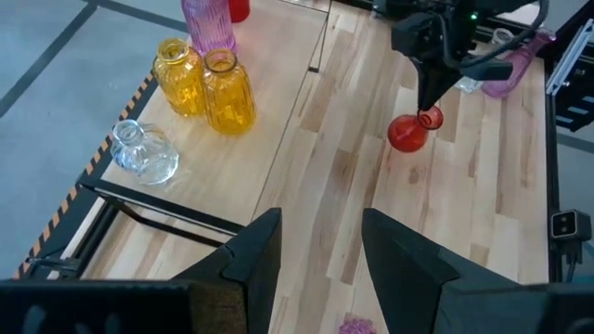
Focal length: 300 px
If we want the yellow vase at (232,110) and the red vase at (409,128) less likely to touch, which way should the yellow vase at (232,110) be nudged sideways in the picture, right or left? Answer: Left.
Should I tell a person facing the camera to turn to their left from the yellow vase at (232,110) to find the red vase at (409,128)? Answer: Yes.
